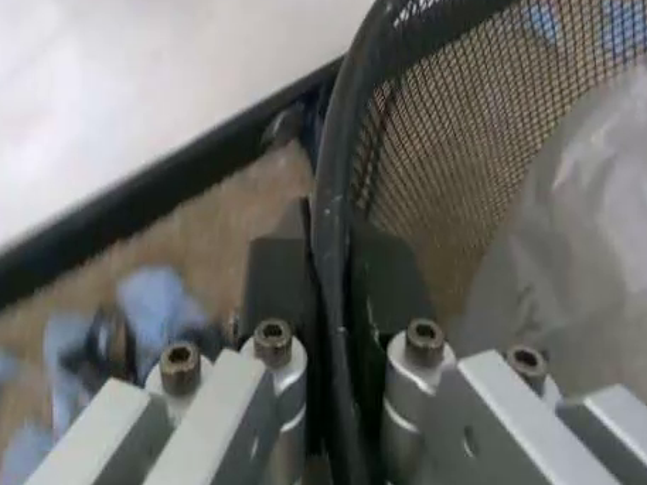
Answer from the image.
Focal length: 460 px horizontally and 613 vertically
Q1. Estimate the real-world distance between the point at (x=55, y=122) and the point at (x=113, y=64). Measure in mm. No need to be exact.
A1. 48 mm

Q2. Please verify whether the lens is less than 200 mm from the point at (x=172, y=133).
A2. no

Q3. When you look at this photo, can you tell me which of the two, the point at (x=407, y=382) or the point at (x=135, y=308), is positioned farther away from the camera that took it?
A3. the point at (x=135, y=308)

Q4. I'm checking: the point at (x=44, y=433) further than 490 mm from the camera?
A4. no

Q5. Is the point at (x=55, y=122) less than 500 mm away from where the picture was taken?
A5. yes

